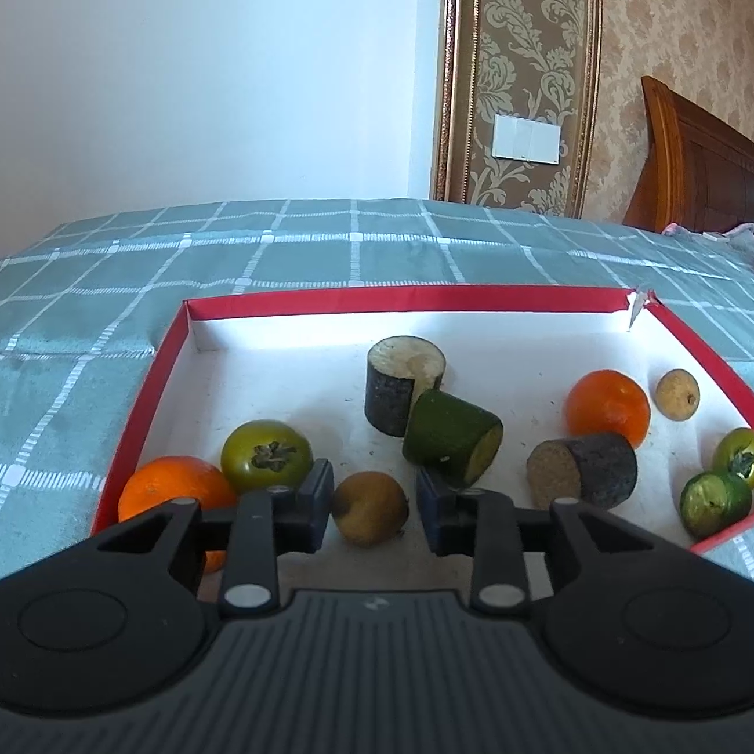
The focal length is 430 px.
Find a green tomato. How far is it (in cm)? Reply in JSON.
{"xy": [265, 454], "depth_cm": 14.9}
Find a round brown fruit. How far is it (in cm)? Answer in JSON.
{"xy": [678, 388], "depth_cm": 20.0}
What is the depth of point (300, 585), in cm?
13.4
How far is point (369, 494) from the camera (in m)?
0.135
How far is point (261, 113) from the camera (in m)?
0.667
